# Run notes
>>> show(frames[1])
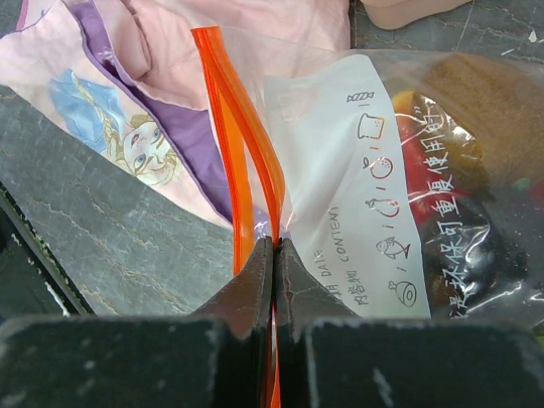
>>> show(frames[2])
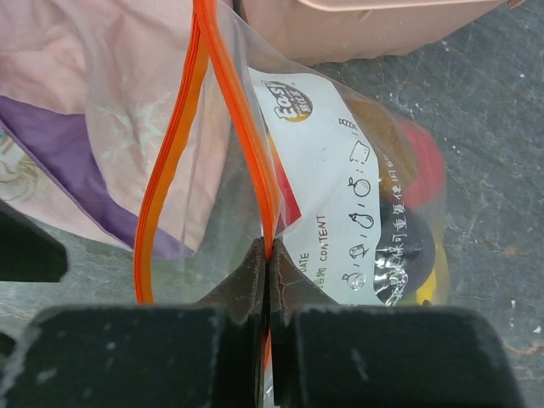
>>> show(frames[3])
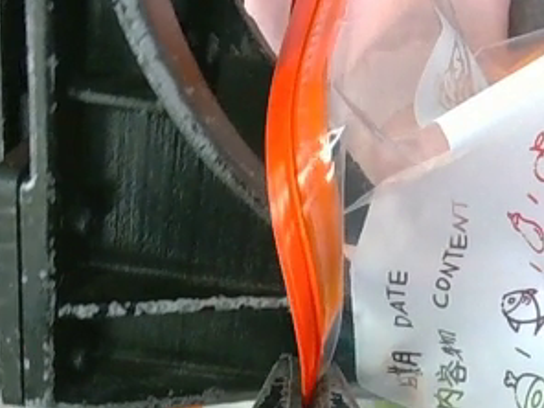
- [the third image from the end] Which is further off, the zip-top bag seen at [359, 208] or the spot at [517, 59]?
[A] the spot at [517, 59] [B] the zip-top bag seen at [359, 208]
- [A] the spot at [517, 59]
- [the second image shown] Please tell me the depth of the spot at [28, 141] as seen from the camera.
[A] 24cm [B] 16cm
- [A] 24cm
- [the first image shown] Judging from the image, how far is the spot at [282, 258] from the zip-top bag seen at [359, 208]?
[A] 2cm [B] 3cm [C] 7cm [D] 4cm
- [D] 4cm
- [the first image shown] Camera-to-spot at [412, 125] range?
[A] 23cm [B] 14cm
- [B] 14cm
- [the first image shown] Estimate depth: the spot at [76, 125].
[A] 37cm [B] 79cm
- [A] 37cm
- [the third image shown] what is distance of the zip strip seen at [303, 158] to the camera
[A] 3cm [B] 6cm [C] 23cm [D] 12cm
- [D] 12cm
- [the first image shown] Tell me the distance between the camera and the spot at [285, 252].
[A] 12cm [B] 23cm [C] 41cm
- [A] 12cm
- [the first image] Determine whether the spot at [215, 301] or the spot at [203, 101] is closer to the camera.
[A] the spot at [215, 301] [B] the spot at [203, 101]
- [A] the spot at [215, 301]
